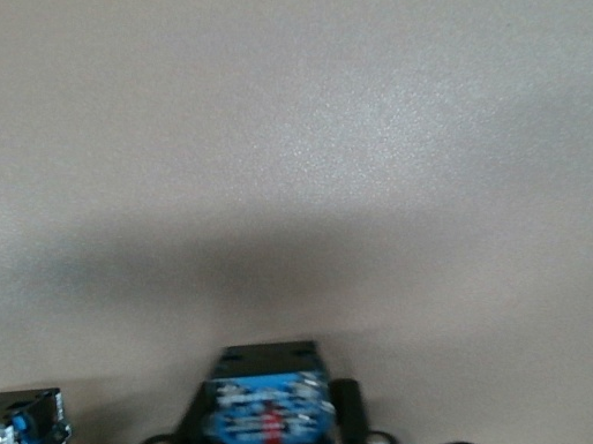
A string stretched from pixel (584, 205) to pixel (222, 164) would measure 12.6 centimetres.
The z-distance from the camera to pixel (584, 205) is 15.2 centimetres.
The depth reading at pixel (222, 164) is 15.2 centimetres.
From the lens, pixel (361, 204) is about 15.2 centimetres away.
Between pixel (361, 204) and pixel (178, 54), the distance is 7.8 centimetres.
